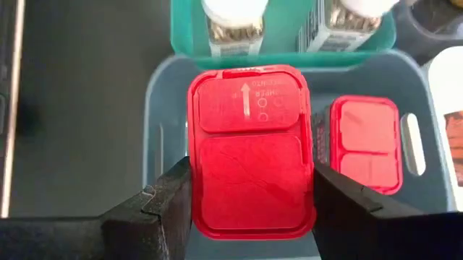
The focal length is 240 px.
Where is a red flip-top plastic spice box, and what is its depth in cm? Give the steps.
Pixel: (251, 152)
Endpoints: (246, 68), (255, 239)
Span in the image = √((255 - 246)² + (239 - 68)²) = 171 px
Actual span ≈ 6.5 cm
Depth = focal length × actual span / span in the image = 240 × 6.5 / 171 = 9.1 cm
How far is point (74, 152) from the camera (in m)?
0.24
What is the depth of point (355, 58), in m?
0.19
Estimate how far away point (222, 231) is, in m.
0.09
